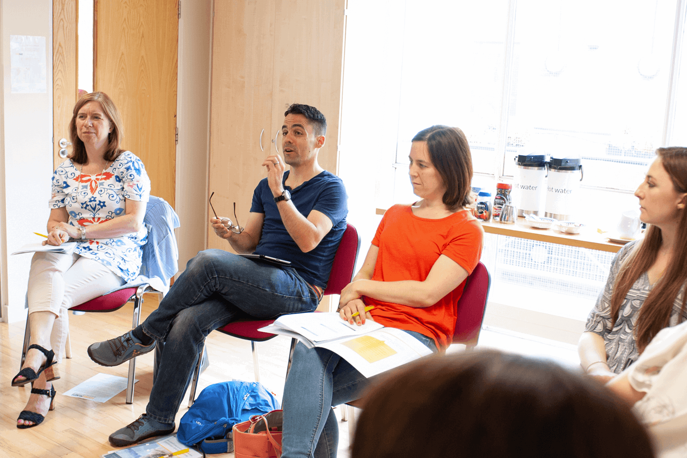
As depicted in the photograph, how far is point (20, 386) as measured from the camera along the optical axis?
100 inches

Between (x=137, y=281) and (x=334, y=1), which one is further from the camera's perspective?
(x=334, y=1)

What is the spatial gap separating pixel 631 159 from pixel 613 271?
1.66 m

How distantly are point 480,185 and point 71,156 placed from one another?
2.27m

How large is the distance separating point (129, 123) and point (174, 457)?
2538 millimetres

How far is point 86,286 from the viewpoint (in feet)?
7.79

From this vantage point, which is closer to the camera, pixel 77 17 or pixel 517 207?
pixel 517 207

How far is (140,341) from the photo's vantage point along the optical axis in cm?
222

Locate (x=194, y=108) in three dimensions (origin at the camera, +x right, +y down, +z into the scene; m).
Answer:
(-1.01, -0.82, 3.99)

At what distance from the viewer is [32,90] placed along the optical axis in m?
3.24

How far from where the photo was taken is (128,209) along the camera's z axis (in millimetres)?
2555

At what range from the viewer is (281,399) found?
8.34 ft

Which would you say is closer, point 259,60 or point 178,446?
point 178,446

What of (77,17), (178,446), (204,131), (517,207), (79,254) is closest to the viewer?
(178,446)

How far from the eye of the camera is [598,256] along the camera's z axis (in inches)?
131

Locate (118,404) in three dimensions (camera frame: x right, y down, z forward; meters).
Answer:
(-0.93, 0.72, 2.43)

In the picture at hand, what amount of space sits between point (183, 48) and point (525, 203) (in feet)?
7.90

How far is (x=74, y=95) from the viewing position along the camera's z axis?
11.5 ft

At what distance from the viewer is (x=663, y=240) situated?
163 centimetres

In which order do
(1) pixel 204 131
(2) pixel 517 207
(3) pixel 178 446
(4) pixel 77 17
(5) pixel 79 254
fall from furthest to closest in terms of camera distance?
1. (1) pixel 204 131
2. (4) pixel 77 17
3. (2) pixel 517 207
4. (5) pixel 79 254
5. (3) pixel 178 446

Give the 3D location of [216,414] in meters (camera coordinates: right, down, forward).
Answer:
(-0.46, 0.68, 2.15)

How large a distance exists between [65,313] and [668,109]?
2988mm

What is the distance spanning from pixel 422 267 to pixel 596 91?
6.34 ft
